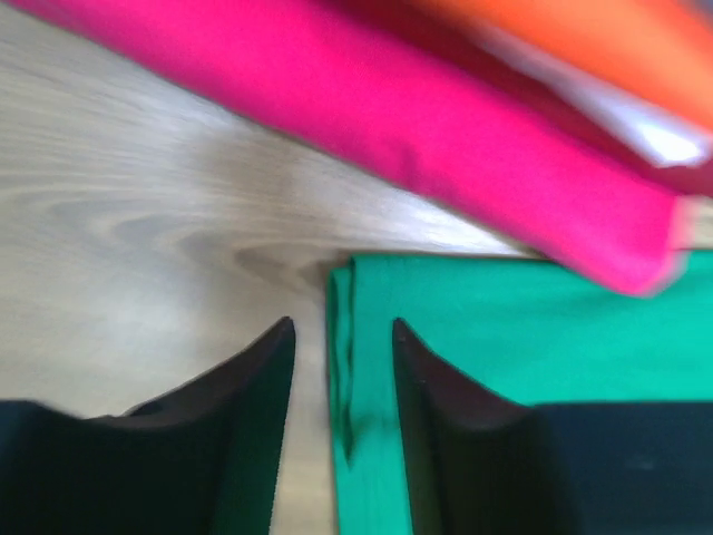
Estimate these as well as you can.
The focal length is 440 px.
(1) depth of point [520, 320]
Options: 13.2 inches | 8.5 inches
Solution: 8.5 inches
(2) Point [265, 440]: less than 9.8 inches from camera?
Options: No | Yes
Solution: Yes
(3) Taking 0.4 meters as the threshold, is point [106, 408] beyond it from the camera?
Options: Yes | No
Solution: No
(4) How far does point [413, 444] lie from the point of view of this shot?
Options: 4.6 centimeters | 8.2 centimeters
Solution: 8.2 centimeters
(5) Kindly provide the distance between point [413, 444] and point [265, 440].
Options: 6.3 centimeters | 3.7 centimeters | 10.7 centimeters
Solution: 3.7 centimeters
